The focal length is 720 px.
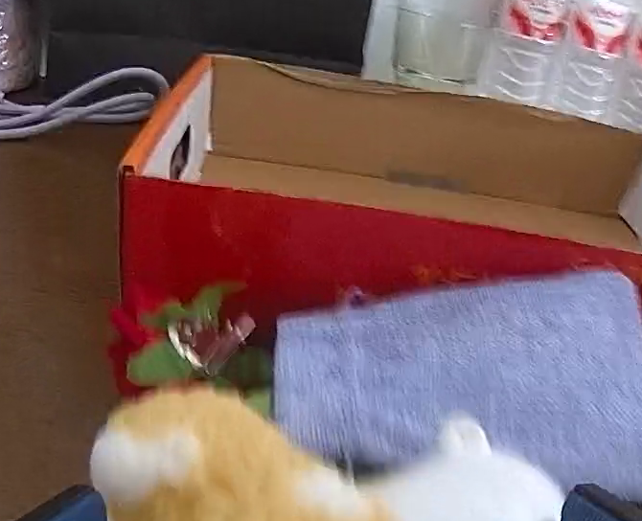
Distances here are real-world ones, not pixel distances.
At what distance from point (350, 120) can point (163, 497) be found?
361 mm

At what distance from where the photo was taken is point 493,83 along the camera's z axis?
0.615 meters

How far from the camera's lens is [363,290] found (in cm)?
28.6

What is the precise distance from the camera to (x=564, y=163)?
49.4 centimetres

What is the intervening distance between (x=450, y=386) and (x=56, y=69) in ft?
1.471

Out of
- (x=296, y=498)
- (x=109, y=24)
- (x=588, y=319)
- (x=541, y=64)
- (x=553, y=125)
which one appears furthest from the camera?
(x=541, y=64)

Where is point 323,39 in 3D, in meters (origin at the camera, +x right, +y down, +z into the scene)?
(0.001, -0.171, 0.535)

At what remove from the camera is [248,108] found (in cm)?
47.7

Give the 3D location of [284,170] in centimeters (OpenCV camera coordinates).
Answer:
(-2.5, -6.1, 48.4)

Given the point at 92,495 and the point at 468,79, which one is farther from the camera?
the point at 468,79

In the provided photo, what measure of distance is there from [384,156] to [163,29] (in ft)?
0.671

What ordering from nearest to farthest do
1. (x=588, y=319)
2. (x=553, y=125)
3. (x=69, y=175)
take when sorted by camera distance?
(x=588, y=319) < (x=69, y=175) < (x=553, y=125)

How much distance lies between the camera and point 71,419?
9.58 inches

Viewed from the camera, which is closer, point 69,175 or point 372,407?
point 372,407

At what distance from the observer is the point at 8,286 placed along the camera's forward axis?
1.025 feet

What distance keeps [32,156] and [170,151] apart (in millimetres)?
167

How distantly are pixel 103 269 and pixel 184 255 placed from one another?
0.078 metres

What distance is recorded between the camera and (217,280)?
0.936 ft

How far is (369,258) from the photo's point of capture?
0.280 meters

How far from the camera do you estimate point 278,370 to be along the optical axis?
22.6cm

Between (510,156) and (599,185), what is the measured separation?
74mm

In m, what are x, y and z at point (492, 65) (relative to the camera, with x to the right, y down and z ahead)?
(0.151, -0.175, 0.610)

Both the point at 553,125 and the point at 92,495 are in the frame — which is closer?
the point at 92,495
